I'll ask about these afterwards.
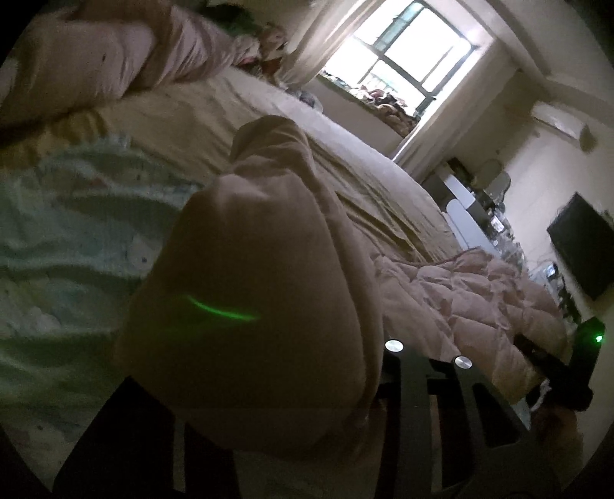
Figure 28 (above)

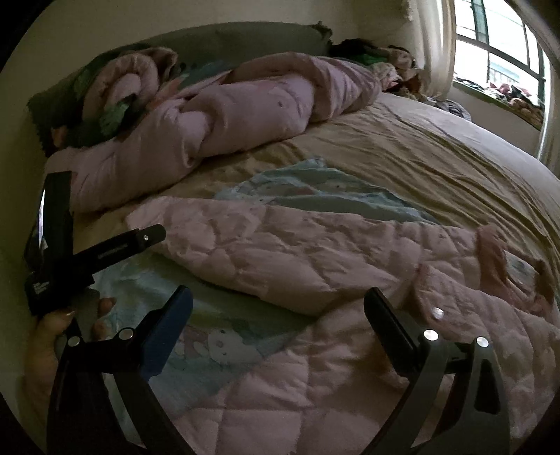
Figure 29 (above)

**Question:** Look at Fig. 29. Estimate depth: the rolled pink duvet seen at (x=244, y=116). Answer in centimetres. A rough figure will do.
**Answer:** 51 centimetres.

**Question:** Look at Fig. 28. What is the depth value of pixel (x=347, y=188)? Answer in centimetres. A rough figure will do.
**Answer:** 64 centimetres.

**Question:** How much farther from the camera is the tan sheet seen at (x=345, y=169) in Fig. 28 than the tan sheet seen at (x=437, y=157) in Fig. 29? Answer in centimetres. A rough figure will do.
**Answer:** 26 centimetres.

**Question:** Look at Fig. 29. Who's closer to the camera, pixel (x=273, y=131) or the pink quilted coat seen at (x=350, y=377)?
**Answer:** The pink quilted coat seen at (x=350, y=377).

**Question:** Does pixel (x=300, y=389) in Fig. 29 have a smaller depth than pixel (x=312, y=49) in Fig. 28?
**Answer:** Yep.

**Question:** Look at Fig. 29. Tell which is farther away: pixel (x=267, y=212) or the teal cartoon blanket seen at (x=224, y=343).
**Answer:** Pixel (x=267, y=212).

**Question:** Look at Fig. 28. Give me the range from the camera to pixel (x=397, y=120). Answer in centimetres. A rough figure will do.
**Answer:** 223 centimetres.

